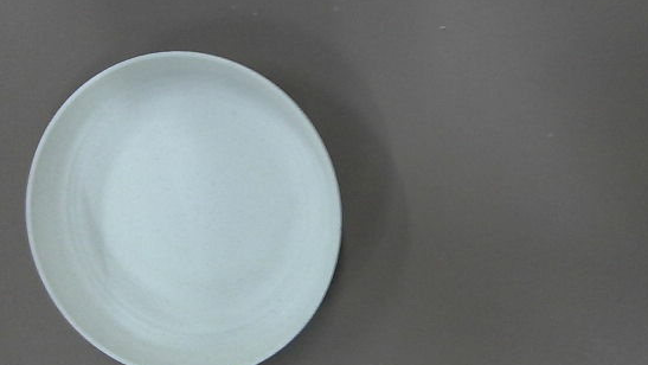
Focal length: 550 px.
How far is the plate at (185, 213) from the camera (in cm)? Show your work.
Physical size ≈ 20.4 cm
Edge pixels: (25, 216), (341, 216)
Size in the image = 341 - 25 = 316 px
Depth = focal length * physical size / size in the image = 550 * 20.4 / 316 = 35.5 cm
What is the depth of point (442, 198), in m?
0.341
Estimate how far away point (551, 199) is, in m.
0.334
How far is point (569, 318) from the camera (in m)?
0.335
